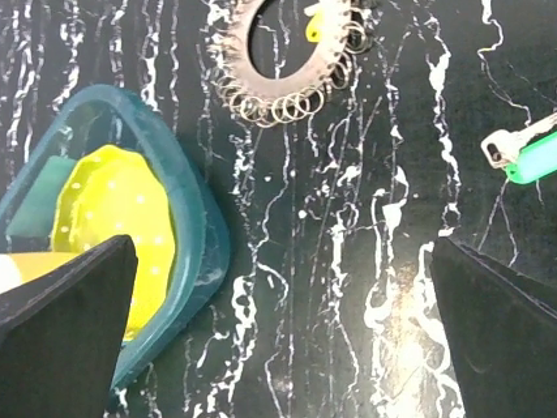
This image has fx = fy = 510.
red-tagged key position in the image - red-tagged key not visible
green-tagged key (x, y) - (544,157)
